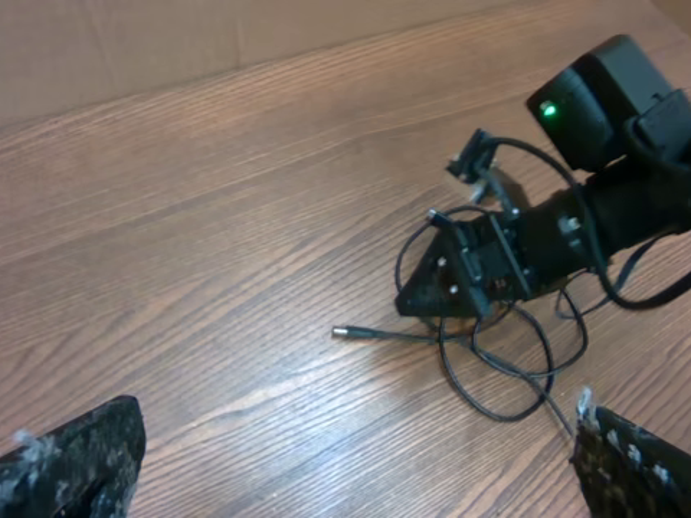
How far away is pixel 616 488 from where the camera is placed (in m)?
0.080

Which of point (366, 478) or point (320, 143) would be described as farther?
point (320, 143)

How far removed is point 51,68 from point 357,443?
47.8 centimetres

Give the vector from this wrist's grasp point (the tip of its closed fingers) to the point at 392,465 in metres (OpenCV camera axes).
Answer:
(0.038, 0.146, 0.309)

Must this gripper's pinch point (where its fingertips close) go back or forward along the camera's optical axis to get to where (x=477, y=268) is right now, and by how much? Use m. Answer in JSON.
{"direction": "forward", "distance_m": 0.226}

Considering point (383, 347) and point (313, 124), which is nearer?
point (383, 347)

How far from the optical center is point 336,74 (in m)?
0.613

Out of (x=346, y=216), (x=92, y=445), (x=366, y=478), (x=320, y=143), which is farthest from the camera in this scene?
(x=320, y=143)

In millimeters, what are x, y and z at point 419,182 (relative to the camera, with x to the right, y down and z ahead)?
(88, -91, 549)

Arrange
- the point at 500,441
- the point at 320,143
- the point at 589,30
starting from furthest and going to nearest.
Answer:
the point at 589,30 → the point at 320,143 → the point at 500,441

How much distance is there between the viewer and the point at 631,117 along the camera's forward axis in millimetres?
270

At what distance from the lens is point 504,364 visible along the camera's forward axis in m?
0.458

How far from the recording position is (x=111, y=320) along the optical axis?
43.1 centimetres

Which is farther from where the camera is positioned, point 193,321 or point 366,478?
point 193,321

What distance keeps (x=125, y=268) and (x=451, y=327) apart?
0.322 metres

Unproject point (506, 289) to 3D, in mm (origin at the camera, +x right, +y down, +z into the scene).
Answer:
(115, 22, 329)

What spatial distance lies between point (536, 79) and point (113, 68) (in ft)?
1.809

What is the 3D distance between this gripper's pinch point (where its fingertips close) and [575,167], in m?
0.281

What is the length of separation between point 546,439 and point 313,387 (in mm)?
225

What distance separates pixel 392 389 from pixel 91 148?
1.324ft

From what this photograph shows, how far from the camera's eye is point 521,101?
638mm

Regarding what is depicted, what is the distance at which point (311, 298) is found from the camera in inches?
18.30

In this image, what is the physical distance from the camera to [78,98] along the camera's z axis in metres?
0.527

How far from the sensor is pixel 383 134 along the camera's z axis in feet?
1.891

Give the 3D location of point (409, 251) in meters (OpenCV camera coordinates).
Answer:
(0.070, -0.009, 0.505)

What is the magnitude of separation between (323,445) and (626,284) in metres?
0.387

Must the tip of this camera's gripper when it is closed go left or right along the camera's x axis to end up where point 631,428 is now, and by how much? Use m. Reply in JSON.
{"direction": "right", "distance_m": 0.046}
